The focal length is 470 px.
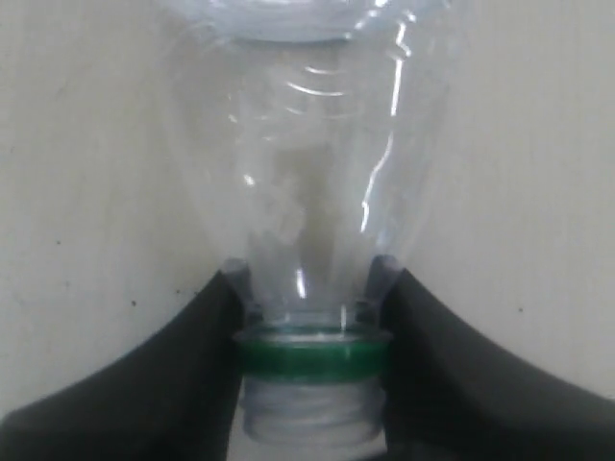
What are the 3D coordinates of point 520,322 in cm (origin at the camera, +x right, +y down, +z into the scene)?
(6.0, 3.2, 13.3)

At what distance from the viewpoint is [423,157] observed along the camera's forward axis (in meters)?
0.139

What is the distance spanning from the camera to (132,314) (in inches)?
5.22

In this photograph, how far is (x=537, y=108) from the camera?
0.141 m

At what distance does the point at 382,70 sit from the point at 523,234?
6.3cm

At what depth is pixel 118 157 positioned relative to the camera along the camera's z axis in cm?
13.9

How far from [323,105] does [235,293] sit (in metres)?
0.061

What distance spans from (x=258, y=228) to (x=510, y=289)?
0.074m

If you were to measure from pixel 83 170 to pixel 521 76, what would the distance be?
0.132 m

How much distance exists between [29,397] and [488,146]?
0.481 feet

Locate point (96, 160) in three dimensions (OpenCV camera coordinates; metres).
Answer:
(-0.061, -0.014, 0.139)

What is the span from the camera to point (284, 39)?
0.140 metres

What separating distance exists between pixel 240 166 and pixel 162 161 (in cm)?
2.3

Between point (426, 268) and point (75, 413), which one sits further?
point (426, 268)

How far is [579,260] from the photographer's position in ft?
0.445

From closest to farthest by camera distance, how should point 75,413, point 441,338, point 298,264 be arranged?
point 75,413
point 441,338
point 298,264

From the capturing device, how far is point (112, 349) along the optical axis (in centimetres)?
13.1

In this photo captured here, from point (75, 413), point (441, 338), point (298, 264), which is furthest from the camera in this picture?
point (298, 264)

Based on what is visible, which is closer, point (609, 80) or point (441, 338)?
point (441, 338)

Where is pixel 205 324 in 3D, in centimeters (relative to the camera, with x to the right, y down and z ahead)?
(-2.0, 2.2, 9.2)

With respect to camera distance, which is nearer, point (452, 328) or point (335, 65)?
point (452, 328)

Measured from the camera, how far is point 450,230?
0.136 metres

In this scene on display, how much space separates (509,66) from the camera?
14.3 centimetres
